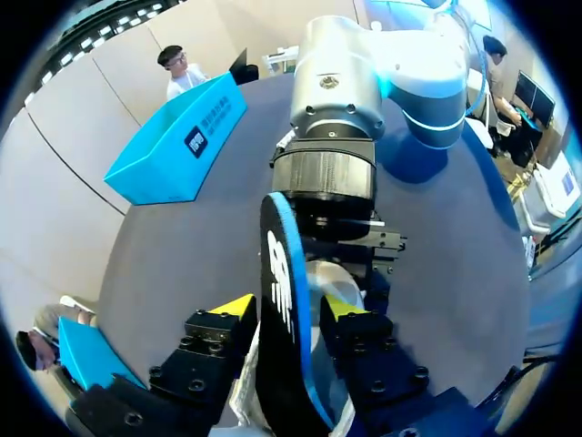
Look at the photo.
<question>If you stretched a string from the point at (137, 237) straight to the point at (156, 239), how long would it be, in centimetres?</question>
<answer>9.8 centimetres</answer>
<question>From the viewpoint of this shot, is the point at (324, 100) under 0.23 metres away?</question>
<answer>yep</answer>
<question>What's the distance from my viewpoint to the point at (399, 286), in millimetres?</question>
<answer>193 millimetres</answer>
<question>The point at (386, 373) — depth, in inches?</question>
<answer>1.8 inches</answer>
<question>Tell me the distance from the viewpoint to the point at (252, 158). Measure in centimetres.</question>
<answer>37.1 centimetres</answer>
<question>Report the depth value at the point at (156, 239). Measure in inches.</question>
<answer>13.4 inches</answer>
